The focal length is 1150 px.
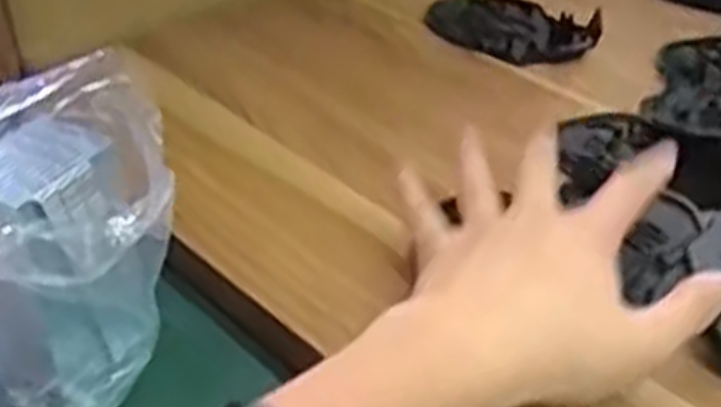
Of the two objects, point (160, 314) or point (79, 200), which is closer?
point (79, 200)

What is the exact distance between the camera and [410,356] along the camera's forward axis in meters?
0.390

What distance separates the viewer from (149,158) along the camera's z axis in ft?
1.610

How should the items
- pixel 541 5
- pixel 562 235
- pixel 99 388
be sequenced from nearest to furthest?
pixel 562 235 → pixel 99 388 → pixel 541 5

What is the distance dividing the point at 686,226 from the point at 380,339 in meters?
0.206

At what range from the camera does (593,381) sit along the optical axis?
1.427 ft

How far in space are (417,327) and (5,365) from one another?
0.719 ft

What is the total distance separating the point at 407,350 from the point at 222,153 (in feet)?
0.624

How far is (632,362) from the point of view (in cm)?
44.1

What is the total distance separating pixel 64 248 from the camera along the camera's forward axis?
0.479m

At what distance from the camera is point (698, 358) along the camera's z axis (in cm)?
48.3

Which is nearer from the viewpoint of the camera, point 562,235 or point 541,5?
point 562,235

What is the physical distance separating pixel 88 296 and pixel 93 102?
0.288 ft

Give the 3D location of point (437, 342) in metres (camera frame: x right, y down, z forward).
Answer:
(0.026, 0.047, 0.396)

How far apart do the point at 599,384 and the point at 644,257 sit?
0.123 meters

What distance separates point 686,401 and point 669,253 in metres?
0.094

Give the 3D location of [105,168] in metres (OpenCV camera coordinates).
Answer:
(-0.111, -0.015, 0.502)

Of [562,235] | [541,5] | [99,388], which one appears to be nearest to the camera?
[562,235]

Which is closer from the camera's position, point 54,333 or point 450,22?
point 54,333

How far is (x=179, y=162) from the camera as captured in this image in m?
0.544

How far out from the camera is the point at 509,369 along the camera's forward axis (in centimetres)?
40.1

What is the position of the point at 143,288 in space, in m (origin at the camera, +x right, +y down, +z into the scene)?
(-0.104, 0.040, 0.552)

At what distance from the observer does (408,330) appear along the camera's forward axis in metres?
0.402
